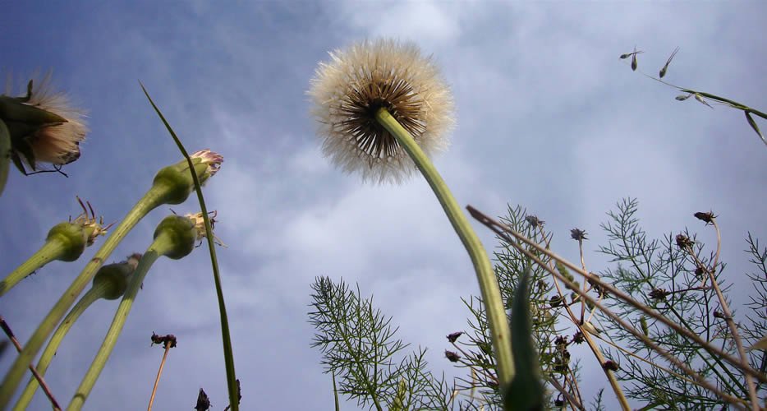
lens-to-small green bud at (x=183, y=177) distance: 186 millimetres
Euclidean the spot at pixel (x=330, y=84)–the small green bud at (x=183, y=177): 109 millimetres
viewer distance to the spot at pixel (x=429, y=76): 275 millimetres
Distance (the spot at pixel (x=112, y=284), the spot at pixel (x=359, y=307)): 119 millimetres
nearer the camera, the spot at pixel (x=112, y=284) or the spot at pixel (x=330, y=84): The spot at pixel (x=112, y=284)
